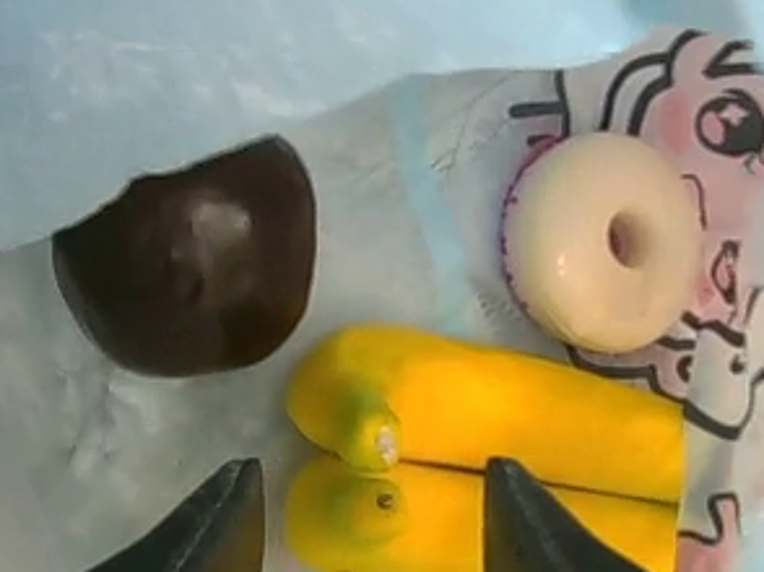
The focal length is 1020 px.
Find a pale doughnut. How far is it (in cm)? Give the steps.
Location: (601, 237)
Edge pixels: (601, 133), (601, 352)
Size in the image = 352 - 133 = 219 px
Real size ~ 6.7 cm
Depth = focal length * real size / size in the image = 1020 * 6.7 / 219 = 31.2 cm
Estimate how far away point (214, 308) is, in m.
0.23
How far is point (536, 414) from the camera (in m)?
0.28
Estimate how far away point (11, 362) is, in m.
0.26
